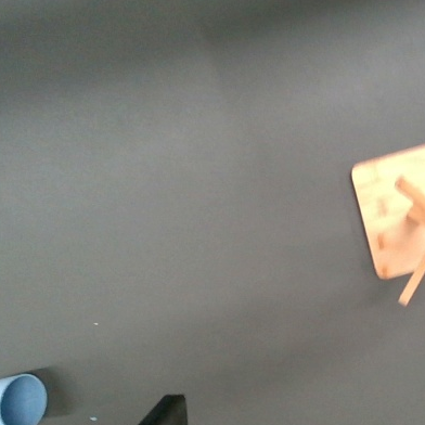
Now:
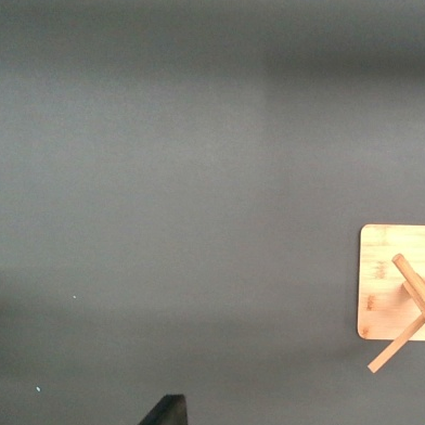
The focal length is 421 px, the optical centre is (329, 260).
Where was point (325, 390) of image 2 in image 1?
[363, 338]
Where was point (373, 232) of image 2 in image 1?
[364, 172]
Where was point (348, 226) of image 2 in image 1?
[337, 173]
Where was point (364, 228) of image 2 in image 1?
[354, 170]
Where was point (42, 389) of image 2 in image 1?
[98, 418]
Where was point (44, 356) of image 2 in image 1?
[88, 387]
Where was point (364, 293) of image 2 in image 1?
[372, 234]
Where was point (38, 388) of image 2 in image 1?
[94, 418]
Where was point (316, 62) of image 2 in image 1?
[254, 15]
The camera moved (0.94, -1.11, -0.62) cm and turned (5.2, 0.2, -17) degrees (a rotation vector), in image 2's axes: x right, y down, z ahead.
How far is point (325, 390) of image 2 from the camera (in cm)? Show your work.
Same point in image 1: (363, 338)
Lens distortion: small
Without the rotation = (363, 338) rotated by (-5.2, -0.2, 17) degrees = (332, 384)
Disparity in x = 332 - 325 = 7 px, too small to triangulate
Estimated depth ≈ 61.8 cm
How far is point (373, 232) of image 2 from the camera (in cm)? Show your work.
Same point in image 1: (364, 172)
Lens distortion: small
Without the rotation = (364, 172) rotated by (-5.2, -0.2, 17) degrees = (380, 224)
Disparity in y = 224 - 232 = -8 px, too small to triangulate
Estimated depth ≈ 57.4 cm
